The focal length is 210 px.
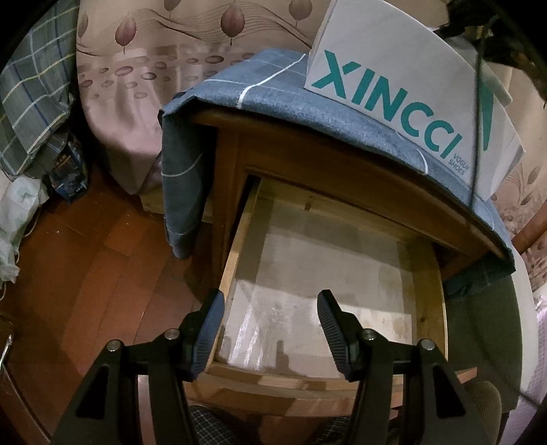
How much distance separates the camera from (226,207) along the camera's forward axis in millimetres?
256

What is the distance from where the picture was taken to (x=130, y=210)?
0.592 meters

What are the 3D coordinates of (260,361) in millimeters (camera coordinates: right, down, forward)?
(-12, 161, 235)

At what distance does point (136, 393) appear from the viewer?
2.01 inches

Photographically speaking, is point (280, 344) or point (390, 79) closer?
point (390, 79)

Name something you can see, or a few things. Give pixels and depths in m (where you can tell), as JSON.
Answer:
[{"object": "white box", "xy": [393, 86], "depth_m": 0.126}, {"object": "wooden floor", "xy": [103, 274], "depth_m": 0.465}, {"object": "blue checked cloth", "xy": [285, 98], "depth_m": 0.107}, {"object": "white bag", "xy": [14, 219]}]

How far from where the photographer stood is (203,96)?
0.102 m

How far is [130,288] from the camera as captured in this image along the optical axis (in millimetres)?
475

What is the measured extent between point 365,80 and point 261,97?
4.19 inches

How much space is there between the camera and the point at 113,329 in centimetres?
40.1

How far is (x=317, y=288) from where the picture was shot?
30.9cm

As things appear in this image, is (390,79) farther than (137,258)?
No

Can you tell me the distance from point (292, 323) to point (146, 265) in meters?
0.456

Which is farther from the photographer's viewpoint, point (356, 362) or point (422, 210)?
point (422, 210)

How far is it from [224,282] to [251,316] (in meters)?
0.082

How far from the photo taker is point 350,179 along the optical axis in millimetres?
186

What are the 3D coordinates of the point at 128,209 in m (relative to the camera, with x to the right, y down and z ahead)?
(-0.479, -0.088, 0.593)

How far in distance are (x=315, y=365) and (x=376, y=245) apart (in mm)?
257
